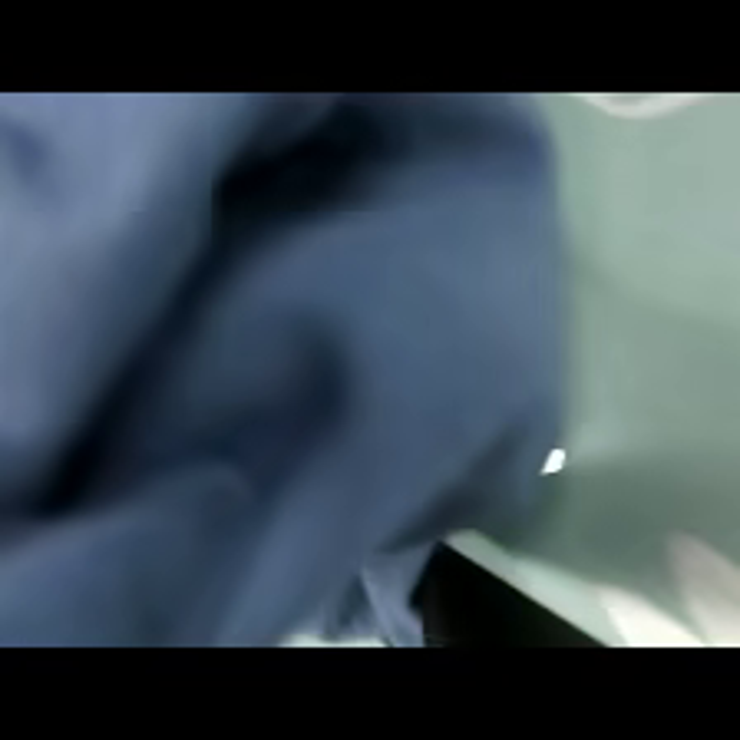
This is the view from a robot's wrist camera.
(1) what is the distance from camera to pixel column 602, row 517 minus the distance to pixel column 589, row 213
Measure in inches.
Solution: Pixel column 602, row 517 sits 1.0 inches further back.
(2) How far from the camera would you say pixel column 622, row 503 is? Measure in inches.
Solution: Estimated at 5.2 inches.
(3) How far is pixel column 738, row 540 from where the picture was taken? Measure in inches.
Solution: That's 4.7 inches.
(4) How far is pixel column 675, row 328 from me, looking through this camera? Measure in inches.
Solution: Its depth is about 4.4 inches.
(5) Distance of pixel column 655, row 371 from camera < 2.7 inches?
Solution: No.
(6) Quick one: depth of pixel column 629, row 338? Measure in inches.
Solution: Somewhere near 4.6 inches.
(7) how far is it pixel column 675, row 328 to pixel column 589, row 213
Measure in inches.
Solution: It's about 0.8 inches.
